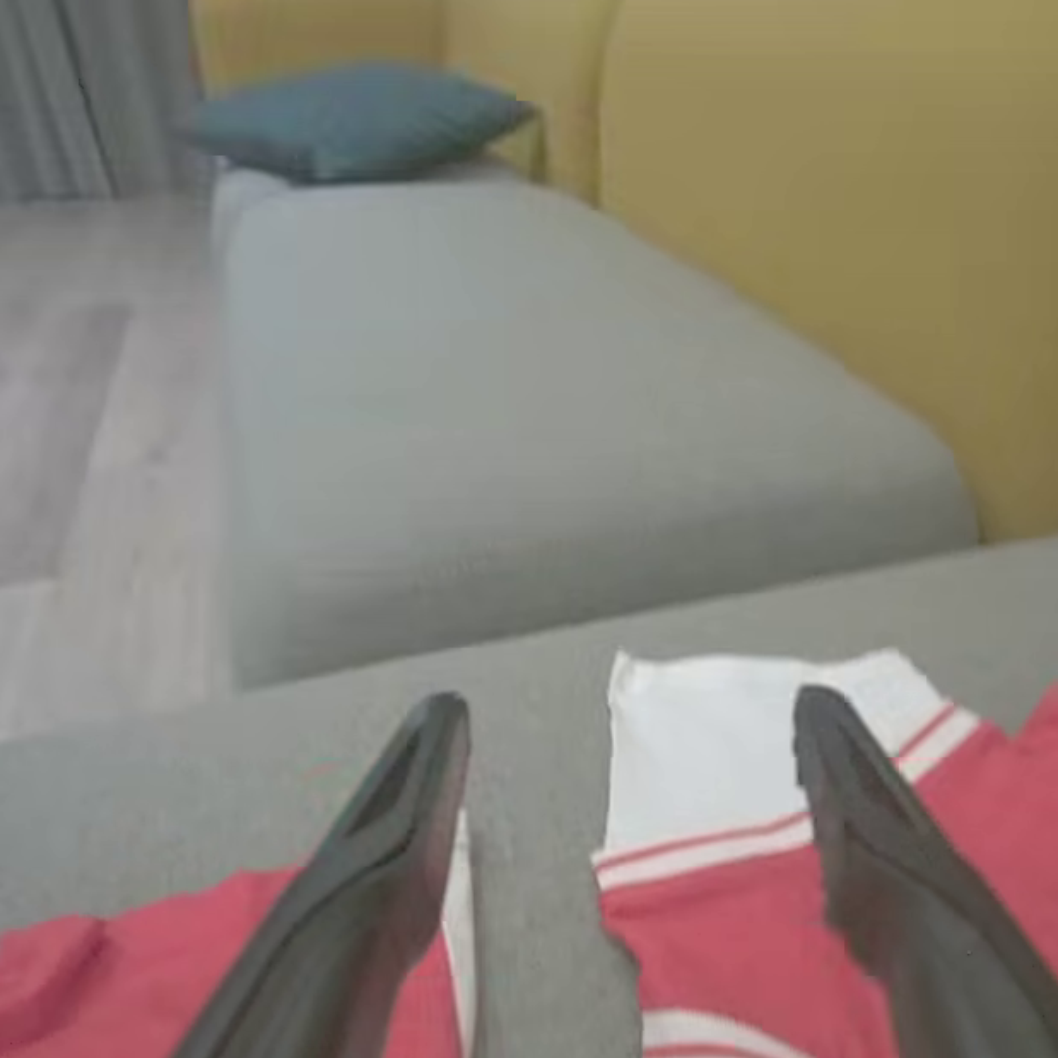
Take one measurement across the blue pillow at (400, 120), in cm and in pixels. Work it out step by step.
Physical size ~ 62.5 cm
Edges: (180, 132), (536, 113)
Size in pixels = sqrt((536 - 180)**2 + (132 - 113)**2) = 357 px
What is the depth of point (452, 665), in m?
0.391
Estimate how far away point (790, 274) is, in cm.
91.2
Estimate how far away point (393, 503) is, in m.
0.536
